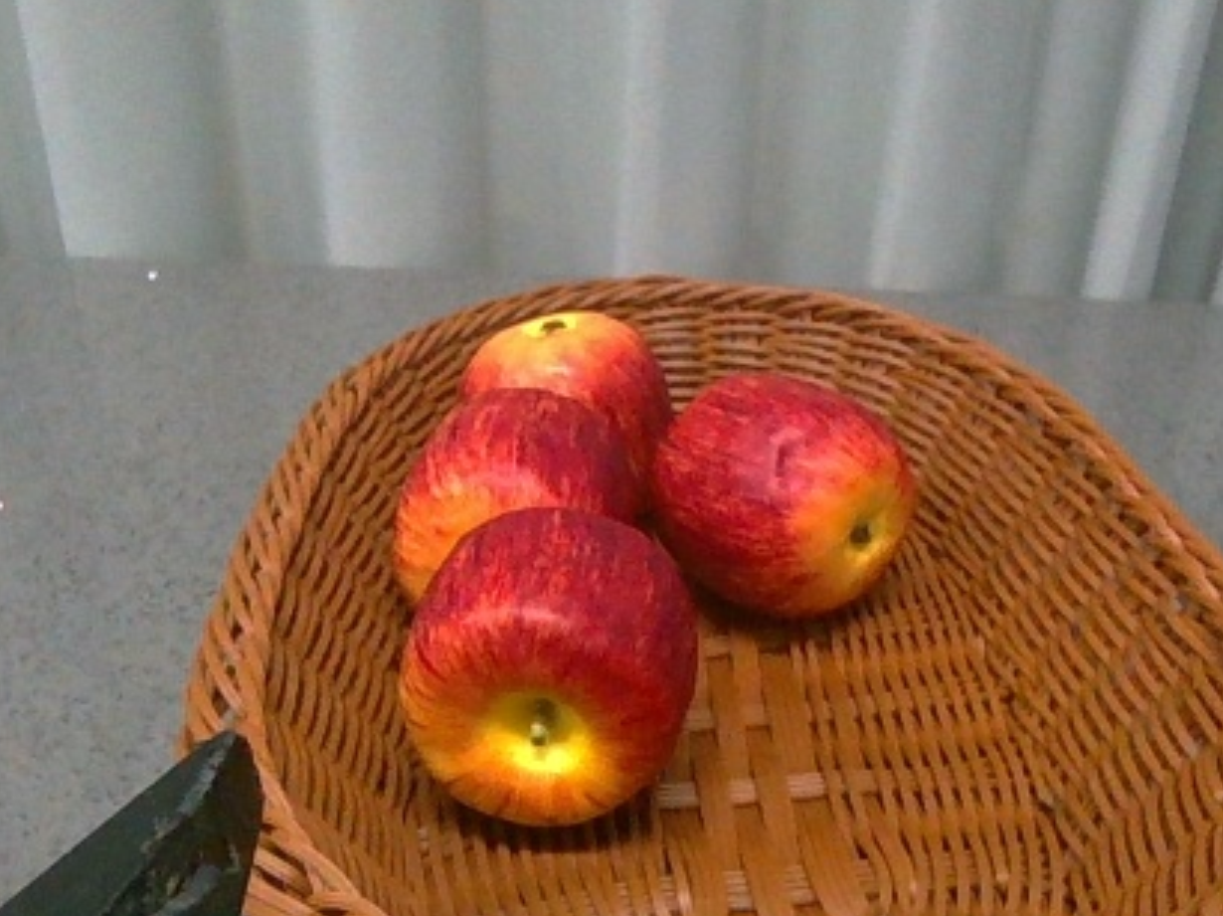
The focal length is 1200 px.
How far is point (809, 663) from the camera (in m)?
0.342
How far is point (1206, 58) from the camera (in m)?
0.615
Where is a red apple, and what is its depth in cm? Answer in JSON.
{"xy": [517, 446], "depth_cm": 31.1}
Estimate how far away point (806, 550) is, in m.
0.330
